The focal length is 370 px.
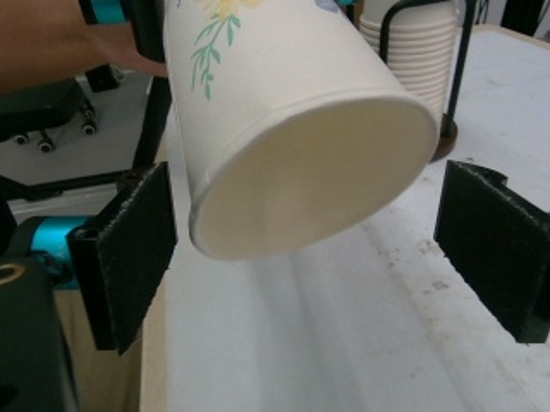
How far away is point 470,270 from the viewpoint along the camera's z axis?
3.83 inches

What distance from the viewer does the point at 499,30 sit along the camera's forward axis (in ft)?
1.917

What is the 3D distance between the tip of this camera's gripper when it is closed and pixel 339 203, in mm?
26

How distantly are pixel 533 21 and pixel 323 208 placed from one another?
1588 mm

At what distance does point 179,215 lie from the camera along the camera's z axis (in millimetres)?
302

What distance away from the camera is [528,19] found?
129.5cm

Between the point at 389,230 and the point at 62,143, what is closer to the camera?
the point at 389,230

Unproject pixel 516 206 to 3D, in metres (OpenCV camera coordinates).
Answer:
(0.052, 0.000, 0.080)

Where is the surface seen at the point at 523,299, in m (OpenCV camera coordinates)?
(0.052, 0.020, 0.077)

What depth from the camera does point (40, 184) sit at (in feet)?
5.019

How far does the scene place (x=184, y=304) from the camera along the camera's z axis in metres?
0.231

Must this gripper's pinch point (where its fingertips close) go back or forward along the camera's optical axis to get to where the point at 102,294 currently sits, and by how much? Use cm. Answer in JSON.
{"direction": "back", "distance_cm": 3.9}

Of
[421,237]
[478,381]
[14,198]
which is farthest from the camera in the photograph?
[14,198]

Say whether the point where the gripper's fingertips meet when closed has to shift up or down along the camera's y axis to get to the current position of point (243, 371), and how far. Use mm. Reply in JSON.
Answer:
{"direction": "down", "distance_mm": 80}

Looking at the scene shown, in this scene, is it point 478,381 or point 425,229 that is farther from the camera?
point 425,229

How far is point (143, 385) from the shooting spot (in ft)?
0.636

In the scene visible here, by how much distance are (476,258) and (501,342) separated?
131 millimetres

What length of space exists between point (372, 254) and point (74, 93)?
1.164 ft

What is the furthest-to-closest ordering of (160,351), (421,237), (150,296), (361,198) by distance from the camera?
(421,237) → (160,351) → (361,198) → (150,296)

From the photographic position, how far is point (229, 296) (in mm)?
232

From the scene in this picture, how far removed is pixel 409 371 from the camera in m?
0.185

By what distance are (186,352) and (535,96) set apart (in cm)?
42.9

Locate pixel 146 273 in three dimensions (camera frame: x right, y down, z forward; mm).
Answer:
(-31, 16, 90)

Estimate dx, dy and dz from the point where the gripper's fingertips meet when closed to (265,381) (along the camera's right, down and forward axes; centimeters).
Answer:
(-1.4, 8.3, 7.6)

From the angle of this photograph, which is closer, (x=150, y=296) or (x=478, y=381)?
(x=150, y=296)

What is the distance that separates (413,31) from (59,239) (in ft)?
0.892

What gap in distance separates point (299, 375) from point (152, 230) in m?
0.131
